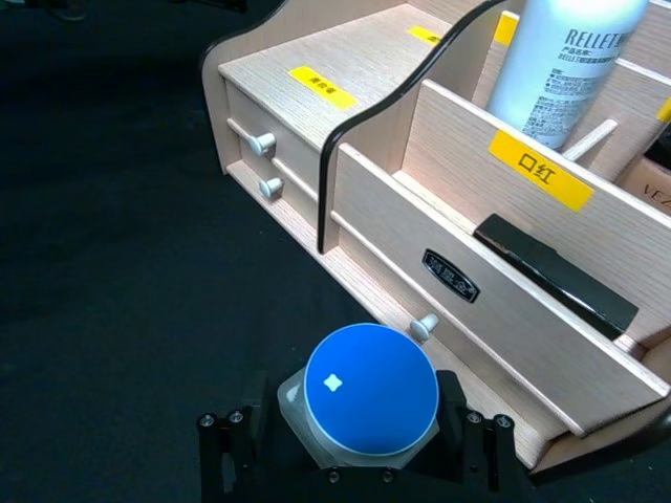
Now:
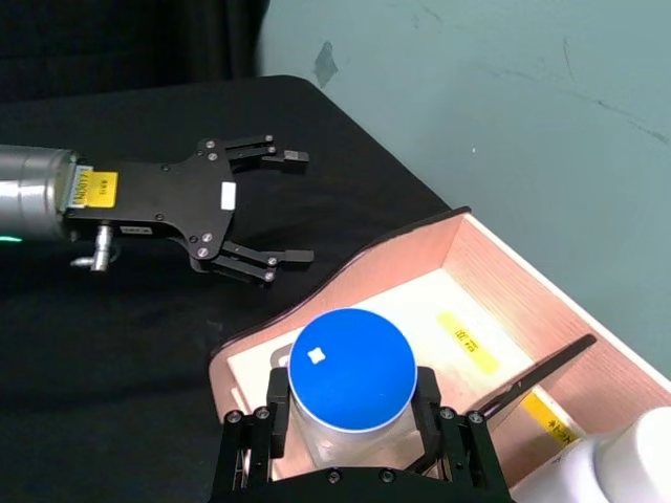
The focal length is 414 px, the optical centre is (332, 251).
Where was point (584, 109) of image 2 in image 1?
out of view
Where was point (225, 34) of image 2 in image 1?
out of view
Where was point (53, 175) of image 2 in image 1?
out of view
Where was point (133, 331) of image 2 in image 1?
[118, 123]
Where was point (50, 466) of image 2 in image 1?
[68, 218]
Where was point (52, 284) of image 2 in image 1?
[23, 99]
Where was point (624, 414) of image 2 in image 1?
hidden
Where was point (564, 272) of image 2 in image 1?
hidden
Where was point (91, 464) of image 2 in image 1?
[107, 212]
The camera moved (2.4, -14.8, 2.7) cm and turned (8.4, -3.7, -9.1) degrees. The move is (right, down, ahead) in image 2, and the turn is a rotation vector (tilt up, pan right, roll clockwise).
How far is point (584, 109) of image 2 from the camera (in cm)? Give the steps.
In image 1: out of view, so can't triangulate
Depth: about 35.1 cm
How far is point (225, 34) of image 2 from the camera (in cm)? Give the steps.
In image 1: out of view, so can't triangulate
Depth: about 81.5 cm
